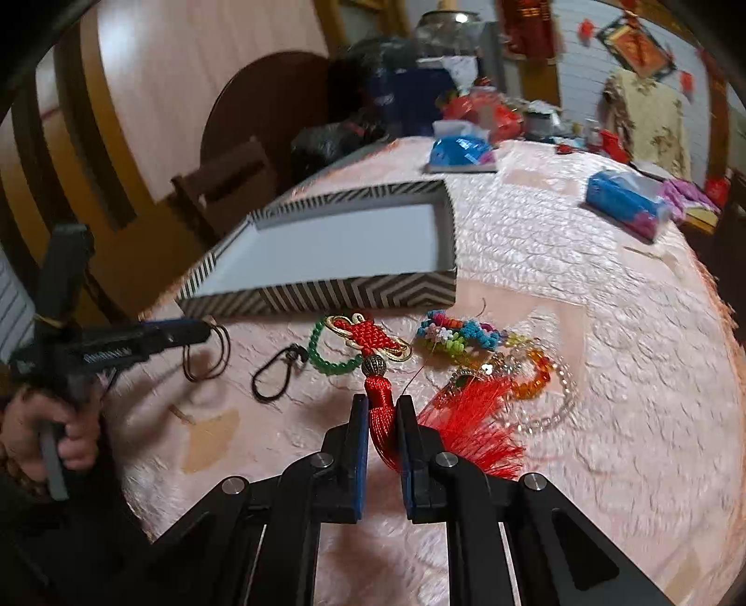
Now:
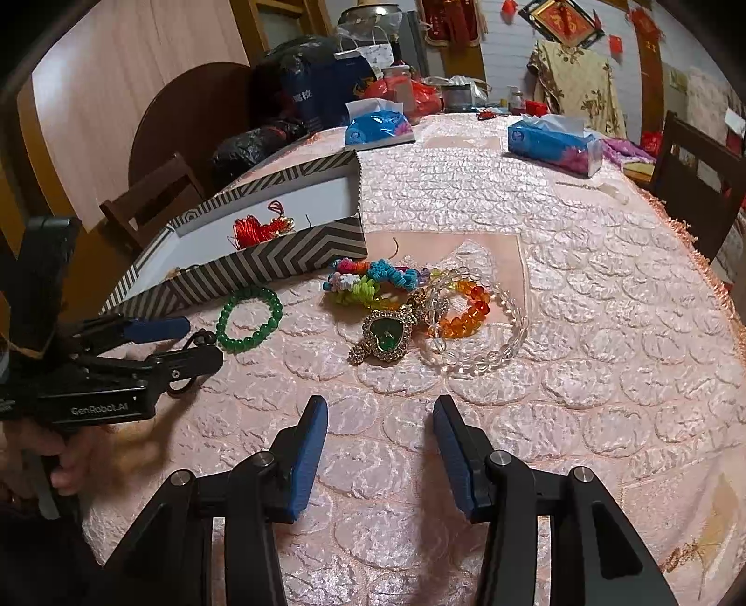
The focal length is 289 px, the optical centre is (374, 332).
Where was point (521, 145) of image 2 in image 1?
[597, 200]
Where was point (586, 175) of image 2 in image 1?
[652, 240]
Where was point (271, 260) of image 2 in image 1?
[369, 293]
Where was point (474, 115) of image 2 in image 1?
[552, 148]
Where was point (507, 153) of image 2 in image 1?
[583, 203]
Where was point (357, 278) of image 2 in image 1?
[450, 333]
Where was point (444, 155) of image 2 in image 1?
[525, 197]
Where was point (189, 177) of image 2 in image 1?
[264, 163]
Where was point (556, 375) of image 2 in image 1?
[588, 444]
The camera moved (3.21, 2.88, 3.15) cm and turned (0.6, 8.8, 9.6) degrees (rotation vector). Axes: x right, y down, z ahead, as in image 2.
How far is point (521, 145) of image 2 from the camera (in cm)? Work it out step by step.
In image 1: (597, 200)
Lens distortion: too large to triangulate
Depth ≈ 31.5 cm
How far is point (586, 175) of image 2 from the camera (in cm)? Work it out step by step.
In image 1: (652, 240)
Lens distortion: too large to triangulate
Depth ≈ 26.5 cm
